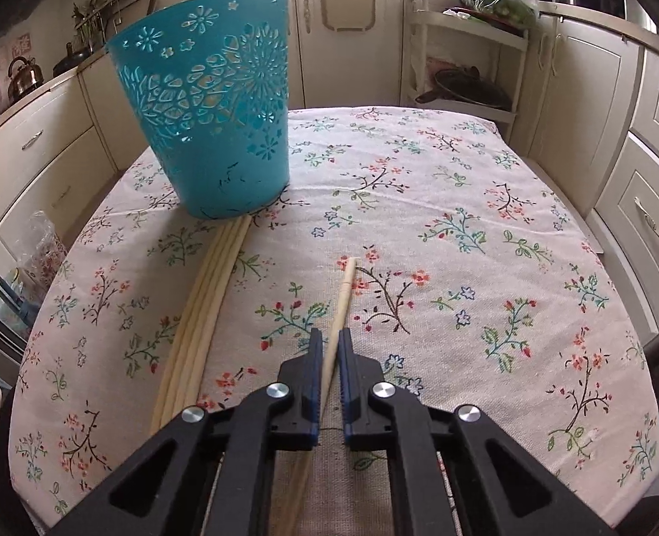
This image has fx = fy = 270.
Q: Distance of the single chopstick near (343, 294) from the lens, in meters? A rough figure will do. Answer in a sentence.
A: Along the camera's viewing axis, the single chopstick near (343, 294) is 0.15 meters out.
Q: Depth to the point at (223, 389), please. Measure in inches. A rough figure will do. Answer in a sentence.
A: Measured from the camera, the point at (223, 389) is 4 inches away.
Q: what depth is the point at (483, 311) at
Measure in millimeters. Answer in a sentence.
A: Along the camera's viewing axis, the point at (483, 311) is 132 millimeters out.
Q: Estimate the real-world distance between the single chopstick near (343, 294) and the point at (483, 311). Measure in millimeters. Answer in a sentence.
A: Going straight from the single chopstick near (343, 294) to the point at (483, 311) covers 79 millimeters.
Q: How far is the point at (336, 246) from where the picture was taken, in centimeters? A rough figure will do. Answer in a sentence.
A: Seen from the camera, the point at (336, 246) lies at a depth of 17 centimeters.
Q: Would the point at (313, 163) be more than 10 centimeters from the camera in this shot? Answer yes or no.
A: yes
